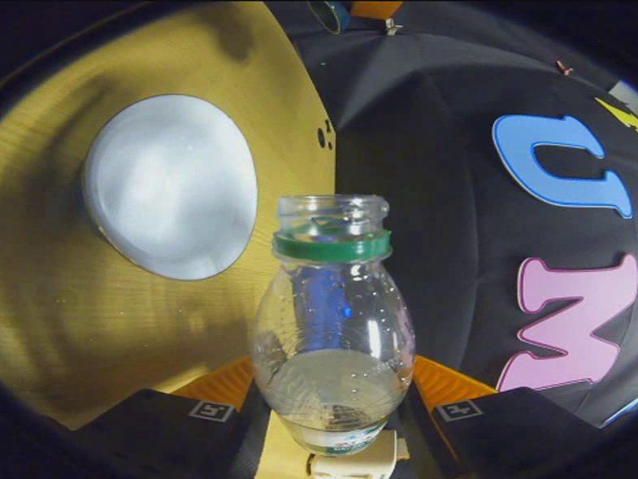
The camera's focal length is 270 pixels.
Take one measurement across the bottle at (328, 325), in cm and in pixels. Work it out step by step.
Actual size ≈ 5.9 cm
Edge pixels: (252, 328), (411, 323)
Apparent size = sqrt((411 - 252)^2 + (328 - 323)^2) = 159 px
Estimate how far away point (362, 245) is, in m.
0.078
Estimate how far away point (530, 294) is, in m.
0.401
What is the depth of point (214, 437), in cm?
6.0
